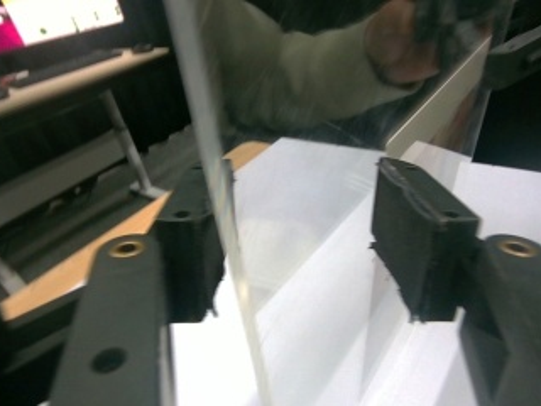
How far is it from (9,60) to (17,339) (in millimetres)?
1847

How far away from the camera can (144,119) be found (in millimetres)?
2308

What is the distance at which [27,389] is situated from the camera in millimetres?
67

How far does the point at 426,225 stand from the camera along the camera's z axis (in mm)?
80

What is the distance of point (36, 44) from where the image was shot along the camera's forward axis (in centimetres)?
152.8

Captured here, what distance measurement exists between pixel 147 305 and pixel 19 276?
1.919 meters

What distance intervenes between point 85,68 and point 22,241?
983 mm

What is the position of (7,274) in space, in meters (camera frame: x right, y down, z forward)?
(-1.103, 0.302, 1.553)

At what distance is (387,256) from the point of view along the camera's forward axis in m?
0.102

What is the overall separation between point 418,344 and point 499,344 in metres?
0.275

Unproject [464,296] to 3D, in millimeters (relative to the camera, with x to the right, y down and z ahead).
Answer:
(43, 21, 80)

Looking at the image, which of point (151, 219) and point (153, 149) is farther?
point (153, 149)

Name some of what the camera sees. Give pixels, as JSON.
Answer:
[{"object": "clear sheet", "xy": [217, 193]}]

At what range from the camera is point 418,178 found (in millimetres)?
98

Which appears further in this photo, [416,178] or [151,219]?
[151,219]

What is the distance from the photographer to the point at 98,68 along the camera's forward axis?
1.380 m

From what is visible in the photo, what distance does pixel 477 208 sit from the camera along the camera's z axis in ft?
1.466

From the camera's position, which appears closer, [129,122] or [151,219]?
[151,219]
